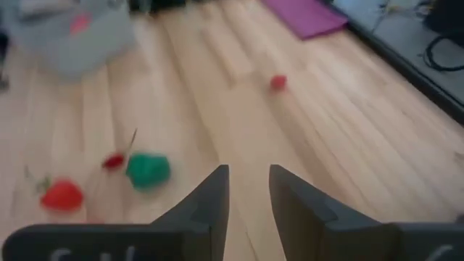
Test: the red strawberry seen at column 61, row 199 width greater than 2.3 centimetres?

yes

